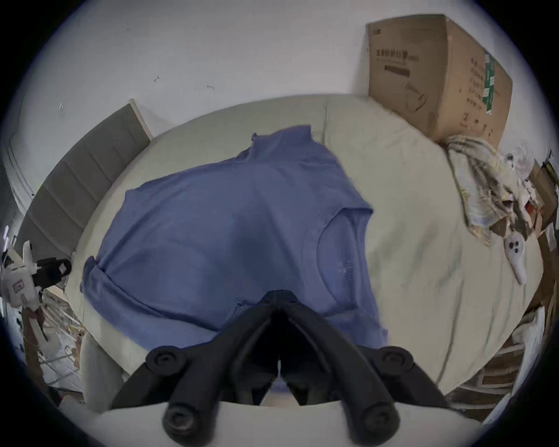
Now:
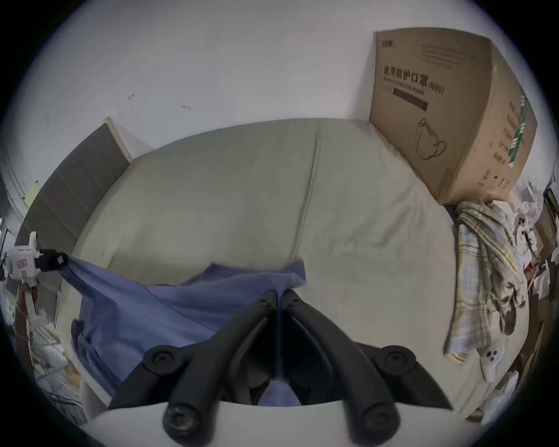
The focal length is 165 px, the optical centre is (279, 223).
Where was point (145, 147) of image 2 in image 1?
[167, 125]
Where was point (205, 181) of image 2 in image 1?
[238, 129]
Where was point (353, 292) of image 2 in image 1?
[371, 171]
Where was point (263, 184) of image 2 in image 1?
[289, 125]
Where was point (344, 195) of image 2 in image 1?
[352, 128]
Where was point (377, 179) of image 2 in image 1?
[376, 123]
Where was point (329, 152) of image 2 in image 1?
[337, 110]
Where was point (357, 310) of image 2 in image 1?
[378, 181]
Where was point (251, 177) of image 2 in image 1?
[278, 123]
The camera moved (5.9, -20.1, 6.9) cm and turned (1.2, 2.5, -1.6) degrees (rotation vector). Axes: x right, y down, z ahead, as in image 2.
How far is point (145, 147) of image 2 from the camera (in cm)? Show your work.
Match in image 1: (167, 125)
Lens distortion: too large to triangulate
Estimated depth ≈ 76.0 cm
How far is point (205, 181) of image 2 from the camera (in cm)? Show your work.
Match in image 1: (238, 129)
Lens distortion: too large to triangulate
Estimated depth ≈ 43.9 cm
